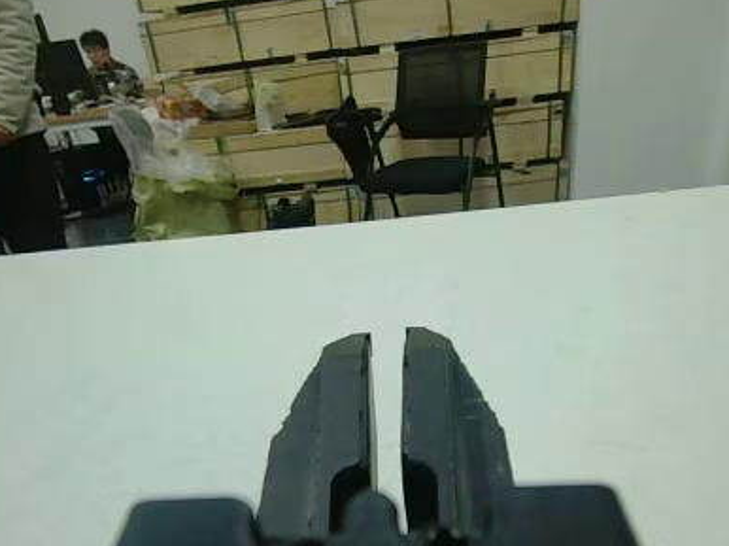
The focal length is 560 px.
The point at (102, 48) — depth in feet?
12.6
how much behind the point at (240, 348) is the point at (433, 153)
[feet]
8.0
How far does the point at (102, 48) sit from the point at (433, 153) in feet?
7.8
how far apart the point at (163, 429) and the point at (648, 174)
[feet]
9.6
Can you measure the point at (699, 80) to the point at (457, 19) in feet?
3.7
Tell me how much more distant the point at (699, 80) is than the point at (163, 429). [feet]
7.5
